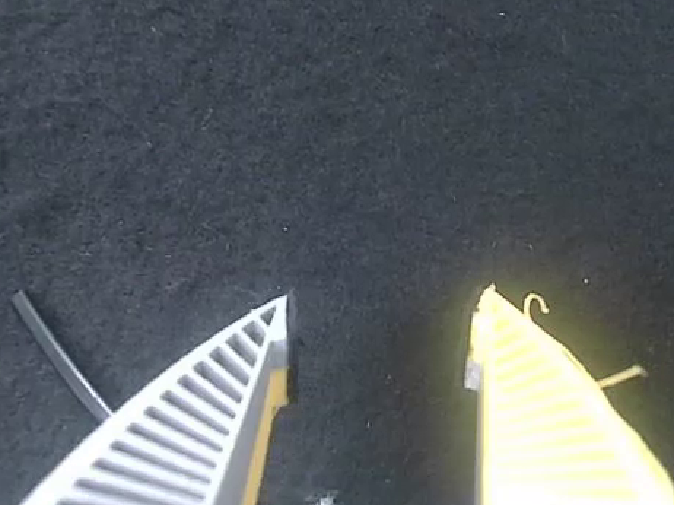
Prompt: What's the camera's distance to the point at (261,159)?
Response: Approx. 20.1 cm

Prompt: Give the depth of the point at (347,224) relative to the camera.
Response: Approx. 19.6 cm

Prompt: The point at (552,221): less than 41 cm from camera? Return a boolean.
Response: True

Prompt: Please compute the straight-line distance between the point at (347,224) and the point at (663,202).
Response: Approx. 10.1 cm

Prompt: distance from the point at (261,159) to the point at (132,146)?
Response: Approx. 3.8 cm

